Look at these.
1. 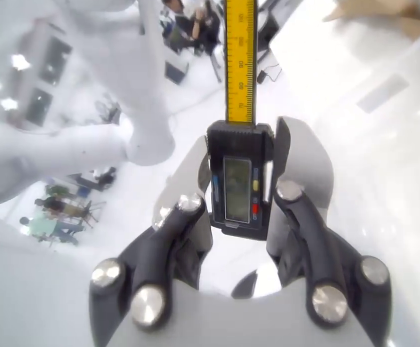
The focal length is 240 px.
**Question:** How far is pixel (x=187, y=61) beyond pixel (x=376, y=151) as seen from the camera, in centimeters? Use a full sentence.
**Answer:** Behind pixel (x=376, y=151), at a greater camera distance, sits pixel (x=187, y=61), by 339.9 centimetres.

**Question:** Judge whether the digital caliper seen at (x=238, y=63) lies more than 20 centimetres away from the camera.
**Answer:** No.

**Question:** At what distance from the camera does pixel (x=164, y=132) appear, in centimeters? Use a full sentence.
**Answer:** Pixel (x=164, y=132) appears at a camera distance of 48.1 centimetres.

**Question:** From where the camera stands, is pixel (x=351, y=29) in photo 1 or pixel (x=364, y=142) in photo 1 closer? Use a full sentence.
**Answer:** Between pixel (x=351, y=29) in photo 1 and pixel (x=364, y=142) in photo 1, the one that comes first in depth is pixel (x=364, y=142) in photo 1.

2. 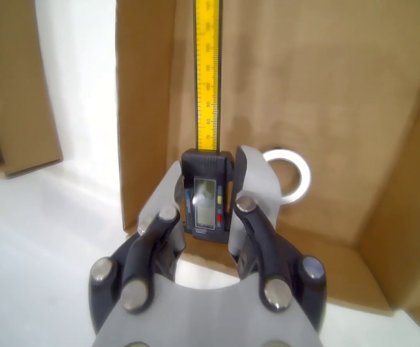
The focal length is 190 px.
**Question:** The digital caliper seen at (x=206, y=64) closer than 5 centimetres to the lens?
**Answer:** No.

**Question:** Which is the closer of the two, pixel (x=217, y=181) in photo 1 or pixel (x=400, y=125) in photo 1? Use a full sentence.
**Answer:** Between pixel (x=217, y=181) in photo 1 and pixel (x=400, y=125) in photo 1, the one that comes first in depth is pixel (x=217, y=181) in photo 1.

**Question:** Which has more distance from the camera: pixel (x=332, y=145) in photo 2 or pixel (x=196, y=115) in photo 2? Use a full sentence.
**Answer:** Seen from the camera, of pixel (x=196, y=115) in photo 2 and pixel (x=332, y=145) in photo 2 the further one is pixel (x=332, y=145) in photo 2.

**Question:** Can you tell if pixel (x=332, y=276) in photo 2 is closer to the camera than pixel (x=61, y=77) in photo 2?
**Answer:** Yes.

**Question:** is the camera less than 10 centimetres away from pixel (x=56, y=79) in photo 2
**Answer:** No.

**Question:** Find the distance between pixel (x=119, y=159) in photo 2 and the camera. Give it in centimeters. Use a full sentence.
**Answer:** Pixel (x=119, y=159) in photo 2 sits 13.6 centimetres from the camera.

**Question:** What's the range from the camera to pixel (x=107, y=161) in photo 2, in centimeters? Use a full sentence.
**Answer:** The scene depth at pixel (x=107, y=161) in photo 2 is 22.2 centimetres.

